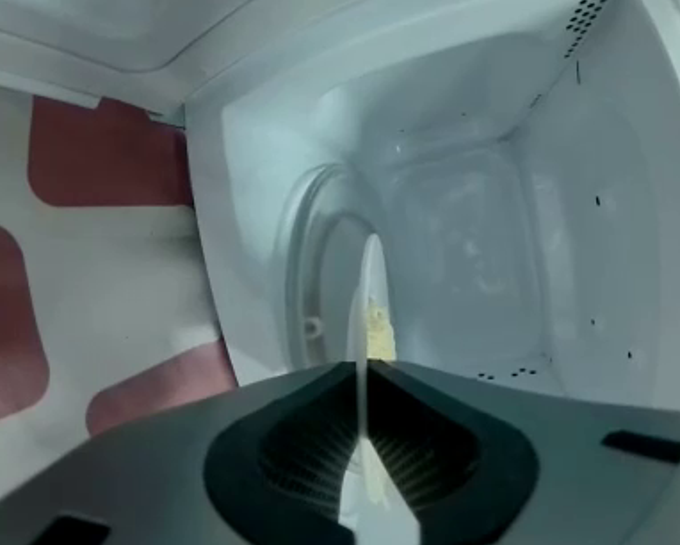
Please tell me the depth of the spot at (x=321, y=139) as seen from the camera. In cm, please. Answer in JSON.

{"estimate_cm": 18.0}

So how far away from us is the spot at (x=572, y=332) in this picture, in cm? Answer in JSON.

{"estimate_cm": 22.0}

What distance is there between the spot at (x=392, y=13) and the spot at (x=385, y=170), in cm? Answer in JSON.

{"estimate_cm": 24.2}

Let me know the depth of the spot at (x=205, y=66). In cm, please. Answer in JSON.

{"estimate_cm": 7.9}

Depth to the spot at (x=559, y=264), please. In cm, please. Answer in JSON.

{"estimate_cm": 22.7}

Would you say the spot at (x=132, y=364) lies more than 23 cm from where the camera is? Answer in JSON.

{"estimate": false}

